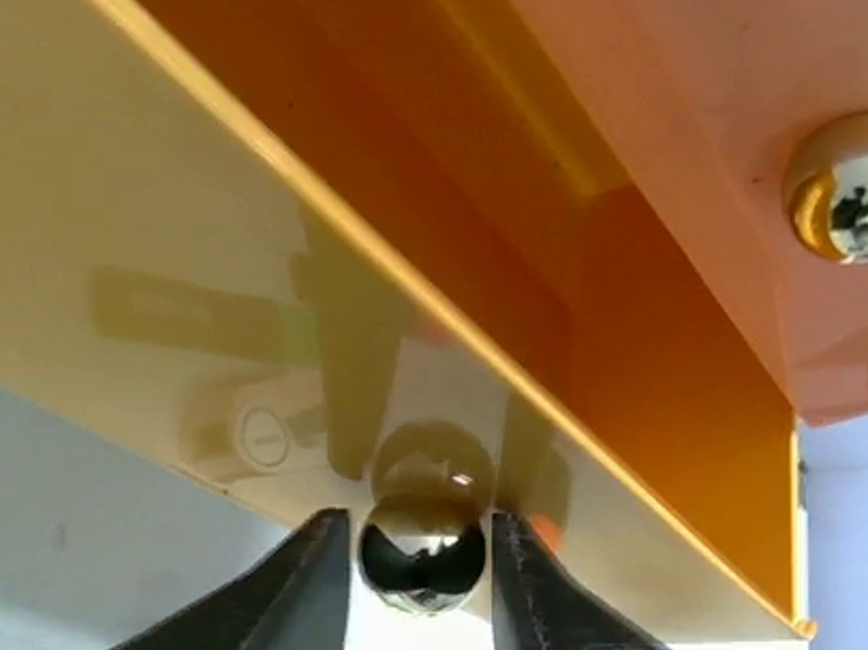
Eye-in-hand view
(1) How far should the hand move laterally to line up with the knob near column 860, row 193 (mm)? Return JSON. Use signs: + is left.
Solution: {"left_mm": -68}
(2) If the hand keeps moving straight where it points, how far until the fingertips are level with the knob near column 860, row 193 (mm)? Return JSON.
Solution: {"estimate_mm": 28}
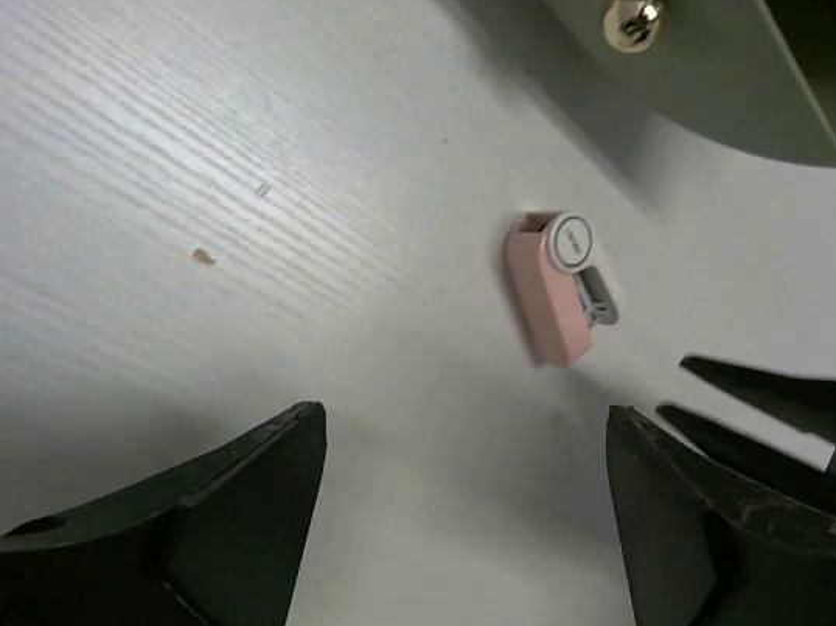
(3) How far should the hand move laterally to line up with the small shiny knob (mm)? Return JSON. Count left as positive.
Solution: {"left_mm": -53}
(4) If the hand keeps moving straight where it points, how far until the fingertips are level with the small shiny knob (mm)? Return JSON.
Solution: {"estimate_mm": 134}
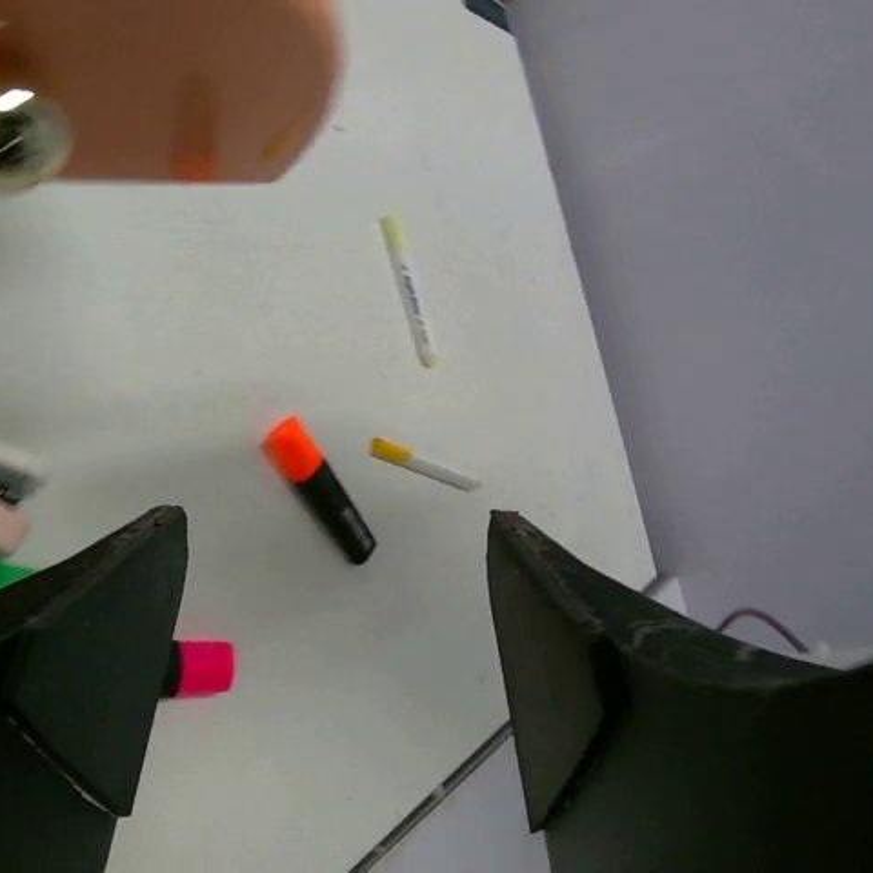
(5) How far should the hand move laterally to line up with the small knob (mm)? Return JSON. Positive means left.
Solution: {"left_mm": 54}
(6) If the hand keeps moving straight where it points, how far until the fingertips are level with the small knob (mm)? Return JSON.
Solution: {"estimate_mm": 33}
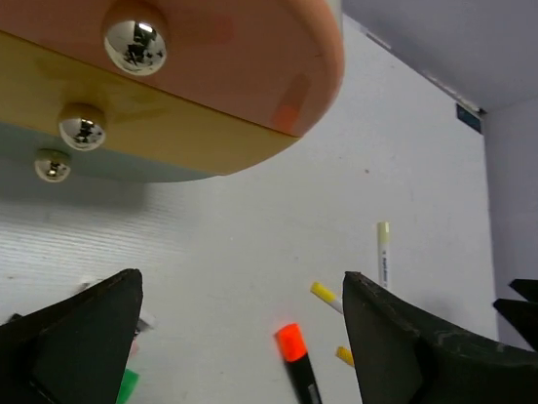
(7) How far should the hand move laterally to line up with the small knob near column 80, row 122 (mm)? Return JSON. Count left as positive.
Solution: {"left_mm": 77}
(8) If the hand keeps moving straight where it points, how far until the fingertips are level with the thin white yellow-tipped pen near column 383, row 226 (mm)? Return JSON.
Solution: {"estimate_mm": 274}
